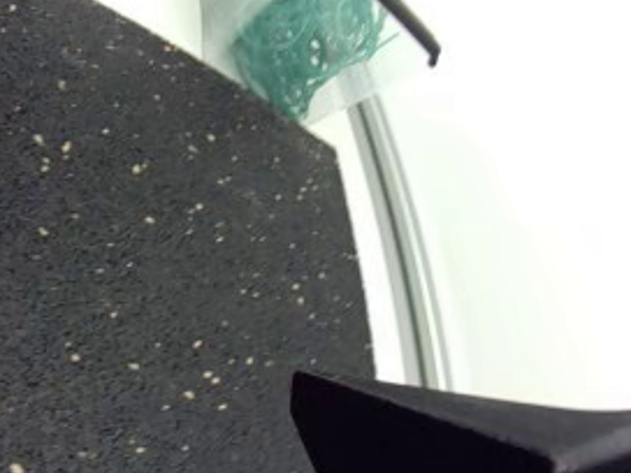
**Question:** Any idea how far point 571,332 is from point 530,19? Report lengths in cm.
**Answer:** roughly 38.0 cm

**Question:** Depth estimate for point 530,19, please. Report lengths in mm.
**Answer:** roughly 604 mm

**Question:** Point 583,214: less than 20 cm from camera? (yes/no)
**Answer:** no

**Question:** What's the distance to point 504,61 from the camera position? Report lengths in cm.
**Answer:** roughly 61.8 cm

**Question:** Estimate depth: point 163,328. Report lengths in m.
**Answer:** roughly 0.283 m

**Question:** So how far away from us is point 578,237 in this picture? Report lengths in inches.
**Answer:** roughly 19.6 in

